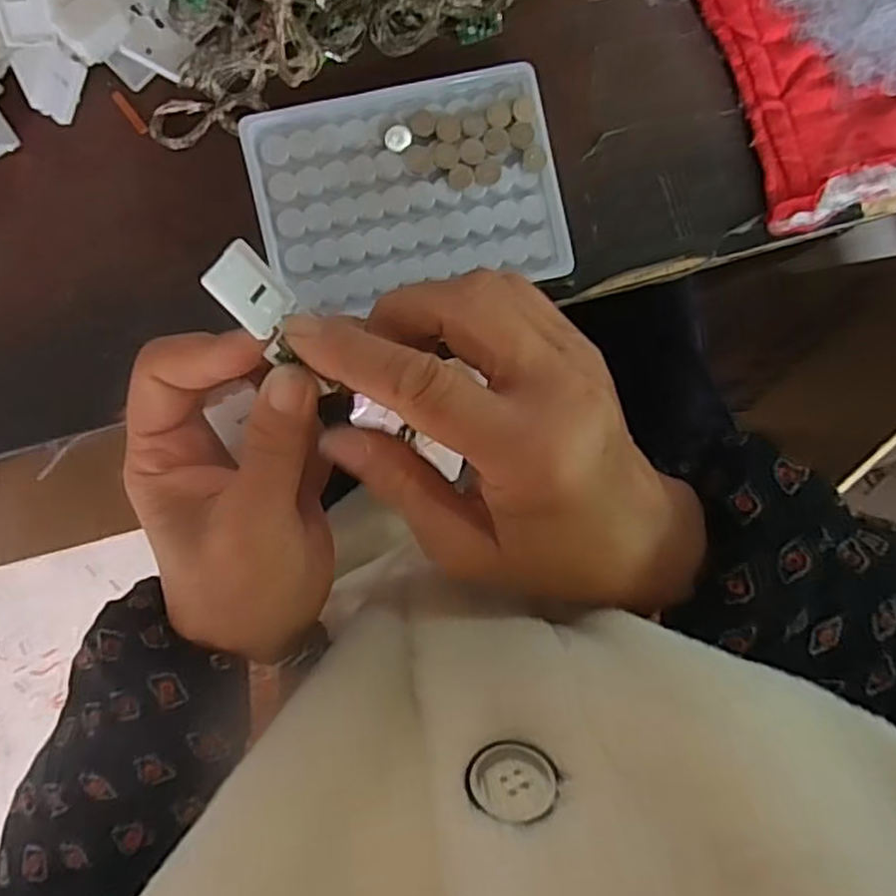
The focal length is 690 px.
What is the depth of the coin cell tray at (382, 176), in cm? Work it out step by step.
Edges: (258, 225), (555, 166)
Physical size: about 13.4 cm
Size in the image = sqrt((555 - 258)^2 + (225 - 166)^2) = 303 px
Distance from the camera = focal length * physical size / size in the image = 690 * 13.4 / 303 = 30.5 cm
